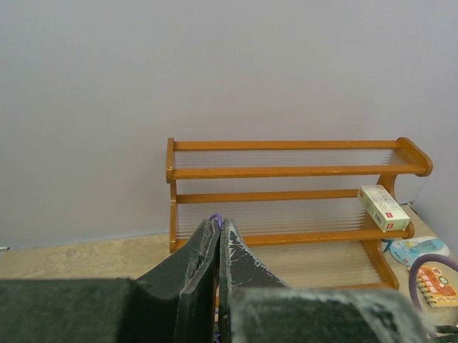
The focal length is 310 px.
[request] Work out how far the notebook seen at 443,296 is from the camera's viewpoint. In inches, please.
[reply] 27
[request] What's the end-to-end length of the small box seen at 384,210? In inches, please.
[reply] 5
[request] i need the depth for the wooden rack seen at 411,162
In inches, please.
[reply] 24
